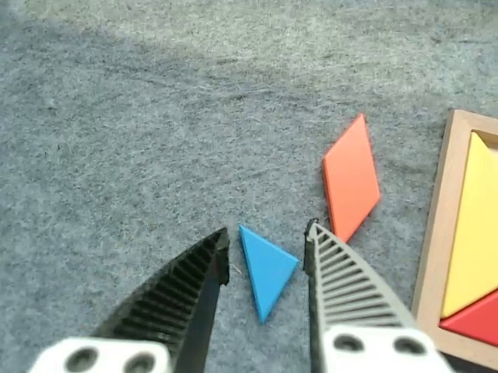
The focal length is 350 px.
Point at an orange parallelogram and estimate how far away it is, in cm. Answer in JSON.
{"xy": [350, 177], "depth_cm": 17.7}
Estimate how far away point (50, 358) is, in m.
0.070
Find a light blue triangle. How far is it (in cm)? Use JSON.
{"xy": [266, 268], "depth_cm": 16.7}
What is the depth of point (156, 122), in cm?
20.2
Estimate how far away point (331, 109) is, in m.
0.200
